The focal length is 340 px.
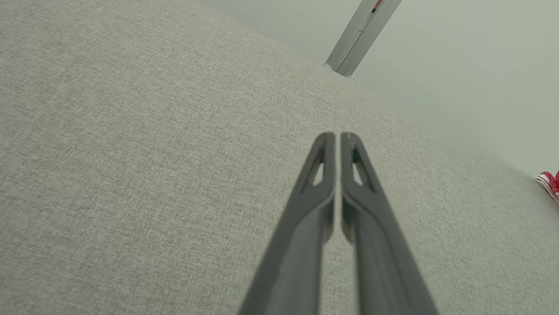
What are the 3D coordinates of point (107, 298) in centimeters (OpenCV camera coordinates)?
(-8.4, 6.9, 18.2)

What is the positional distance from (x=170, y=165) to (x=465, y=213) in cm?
29.3

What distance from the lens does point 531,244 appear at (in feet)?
1.153

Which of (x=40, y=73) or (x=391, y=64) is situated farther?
(x=391, y=64)

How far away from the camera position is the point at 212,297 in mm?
198

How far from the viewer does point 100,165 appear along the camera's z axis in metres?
0.222

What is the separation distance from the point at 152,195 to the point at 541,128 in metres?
1.006

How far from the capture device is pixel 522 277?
305 millimetres

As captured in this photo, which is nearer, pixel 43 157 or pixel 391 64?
pixel 43 157

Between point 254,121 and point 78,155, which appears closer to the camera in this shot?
point 78,155

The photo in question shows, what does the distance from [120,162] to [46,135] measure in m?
0.046

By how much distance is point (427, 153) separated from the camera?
1.303 feet

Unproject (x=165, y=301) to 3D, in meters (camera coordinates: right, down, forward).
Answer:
(-0.059, 0.074, 0.189)

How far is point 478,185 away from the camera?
393 millimetres

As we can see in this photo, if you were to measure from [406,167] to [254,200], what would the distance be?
19.0 centimetres

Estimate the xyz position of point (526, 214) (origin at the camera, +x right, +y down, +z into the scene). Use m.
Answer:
(0.322, 0.077, 0.396)

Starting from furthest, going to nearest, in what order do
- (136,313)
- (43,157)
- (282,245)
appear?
(43,157) > (136,313) > (282,245)

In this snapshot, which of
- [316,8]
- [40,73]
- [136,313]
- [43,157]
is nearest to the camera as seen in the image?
[136,313]

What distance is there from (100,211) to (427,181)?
30.1 cm

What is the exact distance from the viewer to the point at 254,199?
24.7cm

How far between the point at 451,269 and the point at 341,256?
11.0 cm

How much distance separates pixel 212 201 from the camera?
233mm

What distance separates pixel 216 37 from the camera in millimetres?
387
